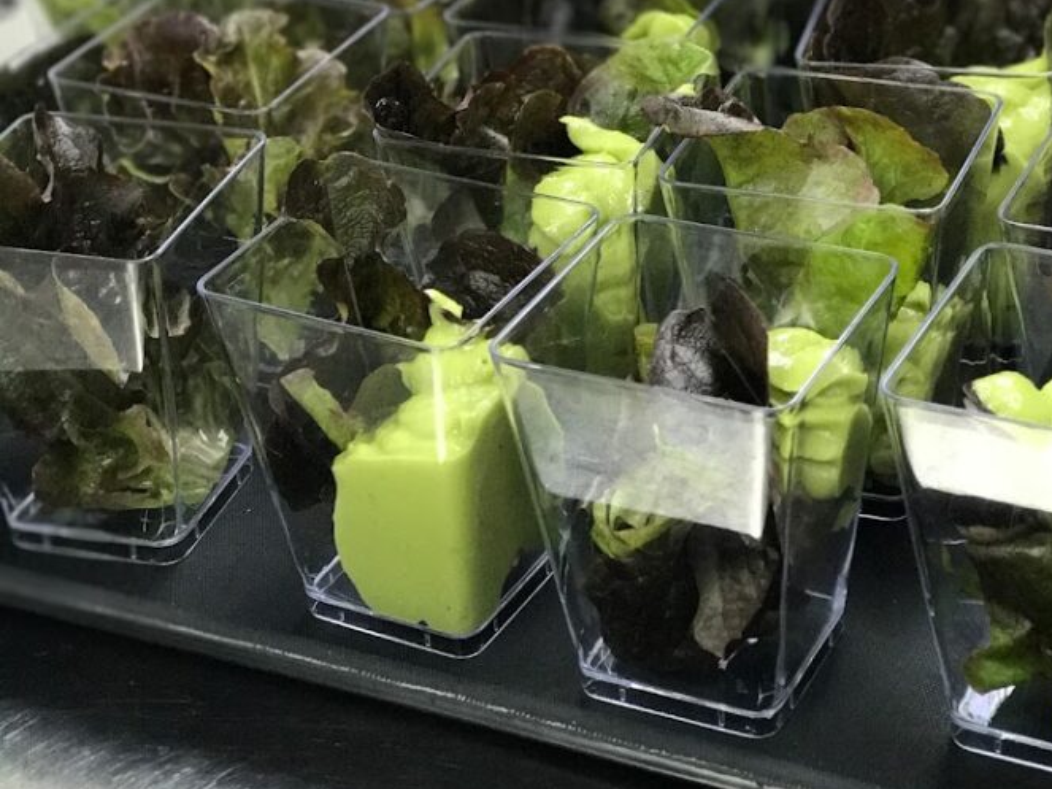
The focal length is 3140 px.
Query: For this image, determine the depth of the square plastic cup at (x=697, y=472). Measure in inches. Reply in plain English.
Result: The square plastic cup at (x=697, y=472) is at a depth of 19.5 in.
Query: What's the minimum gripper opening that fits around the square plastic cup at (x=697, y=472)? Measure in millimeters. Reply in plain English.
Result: Side to side, the width of the square plastic cup at (x=697, y=472) is about 54 mm.
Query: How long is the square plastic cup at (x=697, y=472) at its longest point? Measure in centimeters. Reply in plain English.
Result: The overall length of the square plastic cup at (x=697, y=472) works out to 8.1 cm.
